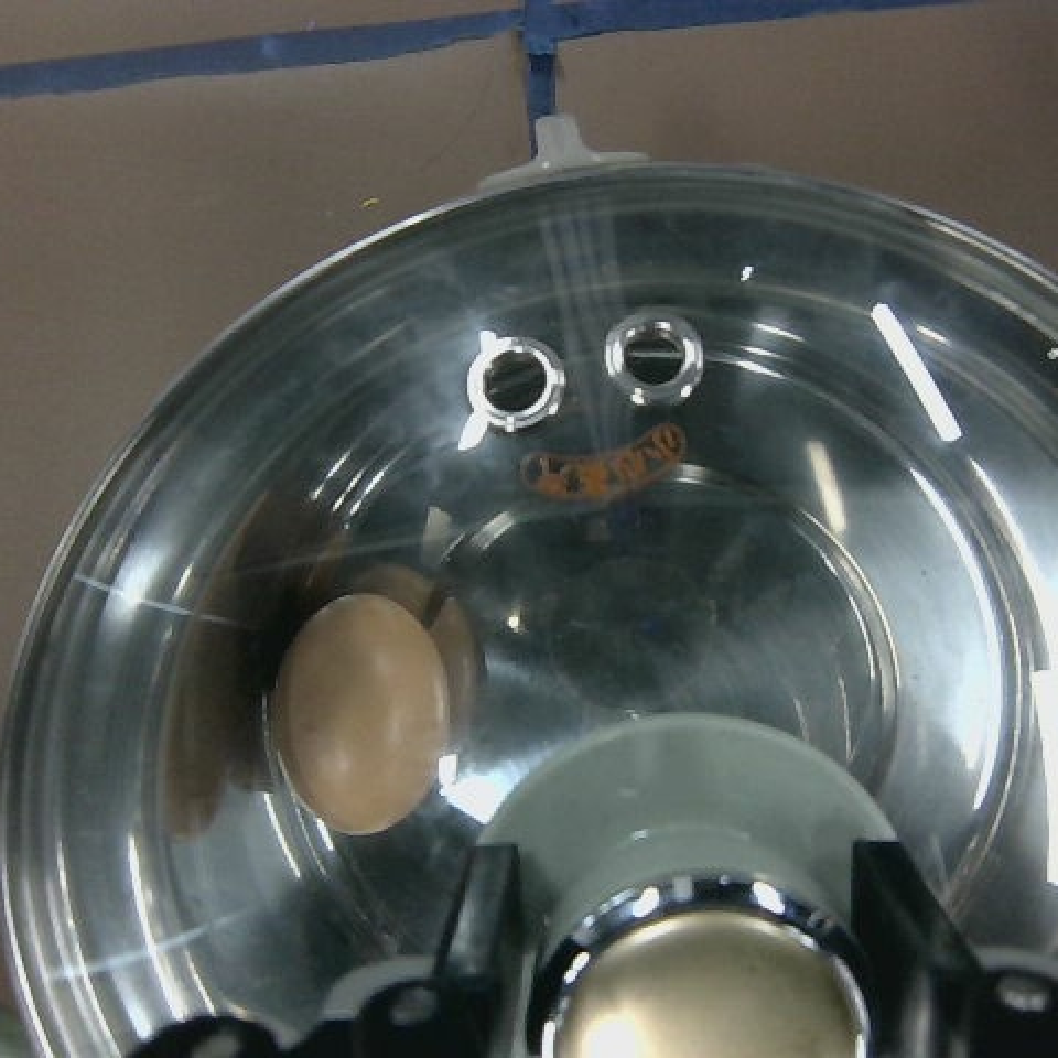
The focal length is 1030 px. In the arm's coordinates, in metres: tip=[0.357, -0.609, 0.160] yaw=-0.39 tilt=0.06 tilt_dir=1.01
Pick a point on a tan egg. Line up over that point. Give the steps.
Tan egg: pixel (362, 684)
Going straight down, the gripper lands at: (679, 898)
Offset right in the image ≈ -0.067 m
Offset up in the image ≈ 0.019 m
Image right, in the arm's axes = (cos(yaw), sin(yaw)) = (cos(-0.39), sin(-0.39)) = (0.925, -0.380)
Image up, in the arm's axes = (-sin(yaw), cos(yaw)) = (0.380, 0.925)
Move = offset right × image right + offset up × image up = -0.067 × (0.925, -0.380) + 0.019 × (0.380, 0.925) = (-0.055, 0.043) m
Goal = tip + move = (0.357, -0.609) + (-0.055, 0.043) = (0.302, -0.566) m
Length of the move = √((-0.055)² + 0.043²) = 0.070 m
Lined up already (within 0.02 m)? 0.070 ≥ 0.02, so no
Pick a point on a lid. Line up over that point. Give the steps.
Lid: pixel (651, 439)
Going straight down, the gripper lands at: (679, 898)
Offset right in the image ≈ 0.002 m
Offset up in the image ≈ 0.076 m
Image right, in the arm's axes = (cos(yaw), sin(yaw)) = (cos(-0.39), sin(-0.39)) = (0.925, -0.380)
Image up, in the arm's axes = (-sin(yaw), cos(yaw)) = (0.380, 0.925)
Move = offset right × image right + offset up × image up = 0.002 × (0.925, -0.380) + 0.076 × (0.380, 0.925) = (0.031, 0.070) m
Goal = tip + move = (0.357, -0.609) + (0.031, 0.070) = (0.388, -0.539) m
Length of the move = √(0.031² + 0.070²) = 0.077 m
Lined up already (within 0.02 m)? 0.077 ≥ 0.02, so no
